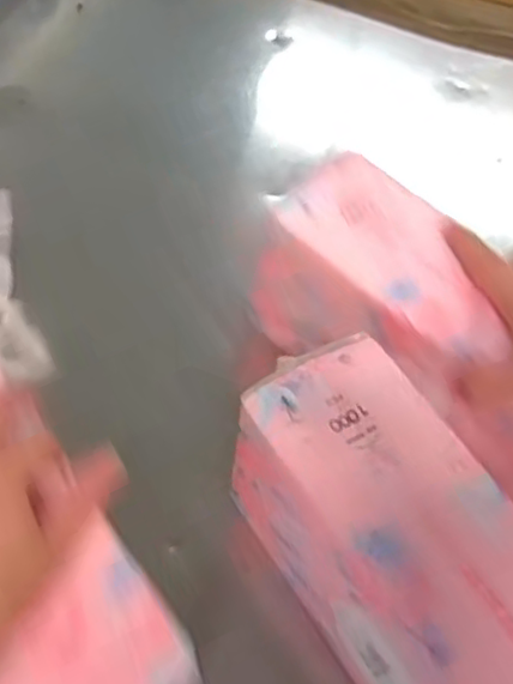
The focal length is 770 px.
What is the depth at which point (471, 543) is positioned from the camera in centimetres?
38.5

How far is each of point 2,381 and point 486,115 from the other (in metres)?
0.548

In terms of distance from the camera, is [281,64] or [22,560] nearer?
[22,560]

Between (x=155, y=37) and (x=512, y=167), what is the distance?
372mm

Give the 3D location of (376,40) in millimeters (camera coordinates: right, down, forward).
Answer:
(121, -306, 759)

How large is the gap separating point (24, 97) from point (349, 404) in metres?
0.457

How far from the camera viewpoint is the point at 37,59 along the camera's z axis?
711 millimetres

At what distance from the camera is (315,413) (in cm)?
41.4

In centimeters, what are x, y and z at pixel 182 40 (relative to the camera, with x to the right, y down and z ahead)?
(-7.4, -30.5, 75.2)

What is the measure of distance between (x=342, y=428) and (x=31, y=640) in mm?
180

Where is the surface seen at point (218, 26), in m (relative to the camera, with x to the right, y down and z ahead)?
(-0.039, -0.321, 0.757)

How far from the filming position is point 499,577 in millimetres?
377

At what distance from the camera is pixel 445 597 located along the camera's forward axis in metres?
0.370

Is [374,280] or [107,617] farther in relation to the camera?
[374,280]

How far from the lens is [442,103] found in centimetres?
75.2

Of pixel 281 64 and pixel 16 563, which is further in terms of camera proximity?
pixel 281 64

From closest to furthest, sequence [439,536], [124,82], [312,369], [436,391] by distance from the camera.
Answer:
[439,536], [312,369], [436,391], [124,82]

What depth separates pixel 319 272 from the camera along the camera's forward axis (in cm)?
48.1

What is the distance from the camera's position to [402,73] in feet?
2.482

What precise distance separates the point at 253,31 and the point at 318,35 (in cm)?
6.6

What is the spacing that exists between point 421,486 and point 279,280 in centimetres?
18.0

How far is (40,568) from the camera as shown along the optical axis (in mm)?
333

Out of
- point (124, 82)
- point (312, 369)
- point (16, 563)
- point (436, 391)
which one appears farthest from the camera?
point (124, 82)
